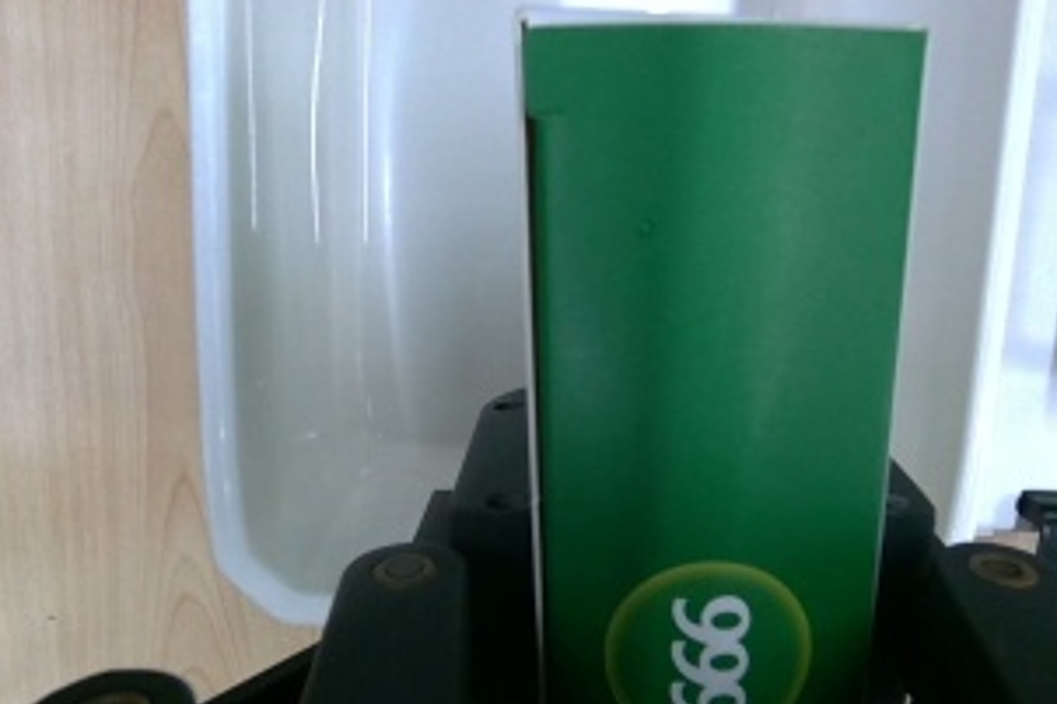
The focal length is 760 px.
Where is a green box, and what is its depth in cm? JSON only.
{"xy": [726, 134], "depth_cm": 5.9}
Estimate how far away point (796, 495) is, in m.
0.067
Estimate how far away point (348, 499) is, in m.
0.286
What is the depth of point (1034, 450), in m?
0.299
